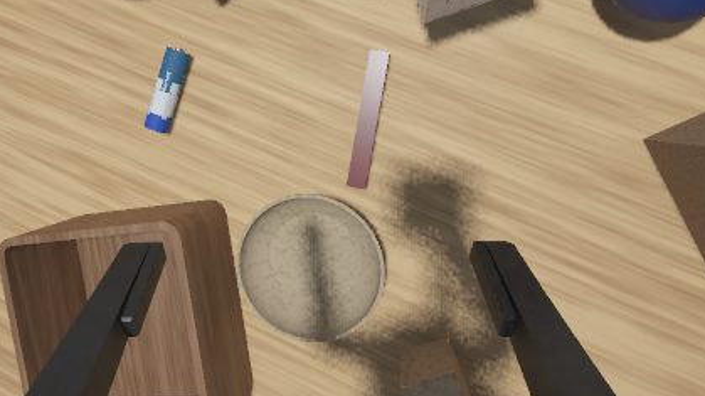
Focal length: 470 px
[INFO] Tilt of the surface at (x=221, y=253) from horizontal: 90°
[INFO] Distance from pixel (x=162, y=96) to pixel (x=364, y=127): 4.7 in
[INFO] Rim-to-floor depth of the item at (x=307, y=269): 0.7 in
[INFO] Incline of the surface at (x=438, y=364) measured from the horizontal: 90°
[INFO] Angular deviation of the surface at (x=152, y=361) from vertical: 90°
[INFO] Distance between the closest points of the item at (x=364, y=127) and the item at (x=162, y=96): 4.2 in
